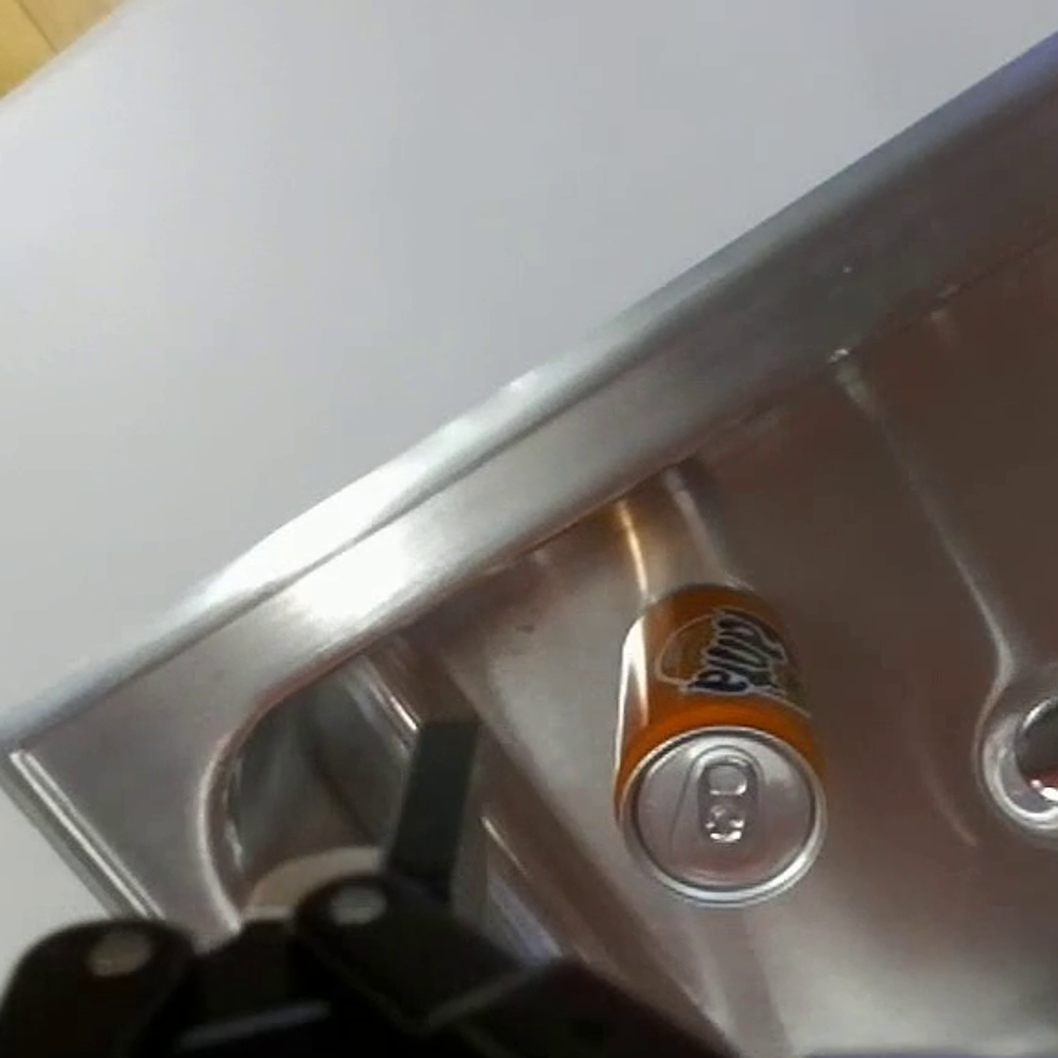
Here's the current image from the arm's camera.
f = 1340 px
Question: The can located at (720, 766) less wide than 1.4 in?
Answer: No.

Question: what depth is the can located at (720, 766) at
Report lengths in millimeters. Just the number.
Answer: 345

